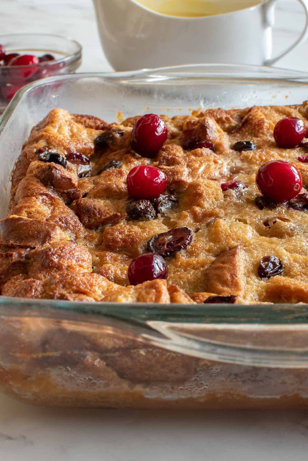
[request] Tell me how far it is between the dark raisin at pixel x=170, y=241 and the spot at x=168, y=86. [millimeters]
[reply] 140 mm.
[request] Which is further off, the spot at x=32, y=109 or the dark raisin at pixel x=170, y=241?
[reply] The spot at x=32, y=109.
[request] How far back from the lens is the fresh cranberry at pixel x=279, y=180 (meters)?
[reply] 0.346 m.
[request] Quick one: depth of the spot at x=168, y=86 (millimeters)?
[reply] 447 mm.
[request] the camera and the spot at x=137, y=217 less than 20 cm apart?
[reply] No.
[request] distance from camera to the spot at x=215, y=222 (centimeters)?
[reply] 34.1 cm.
